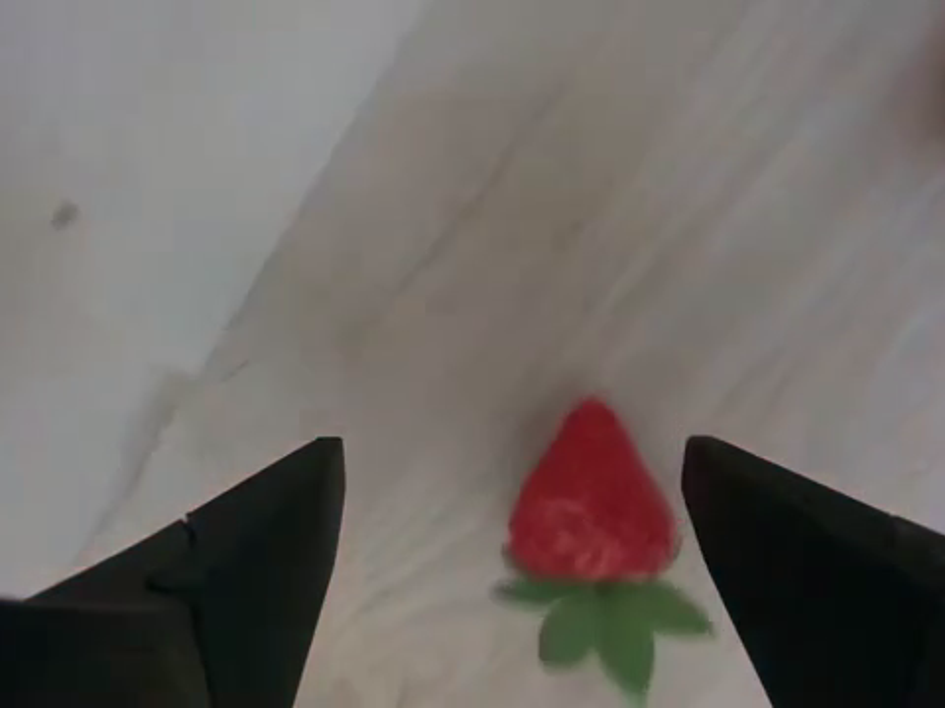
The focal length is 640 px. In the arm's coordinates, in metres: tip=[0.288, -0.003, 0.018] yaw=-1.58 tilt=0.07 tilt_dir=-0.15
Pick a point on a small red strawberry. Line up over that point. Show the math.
Small red strawberry: at (593, 516)
Going straight down, the gripper lands at: (509, 417)
Error right in the picture ≈ 0.015 m
Error up in the picture ≈ -0.016 m
Picture right, in the arm's axes = (cos(yaw), sin(yaw)) = (cos(-1.58), sin(-1.58)) = (-0.009, -1.000)
Picture up, in the arm's axes = (-sin(yaw), cos(yaw)) = (1.000, -0.009)
Move = error right × picture right + error up × picture up = 0.015 × (-0.009, -1.000) + (-0.016) × (1.000, -0.009) = (-0.016, -0.015) m
New position = tip + move = (0.288, -0.003) + (-0.016, -0.015) = (0.272, -0.018) m
Distance to move = √((-0.016)² + (-0.015)²) = 0.022 m
Lined up to begin with (within 0.02 m)? 0.022 ≥ 0.02, so no
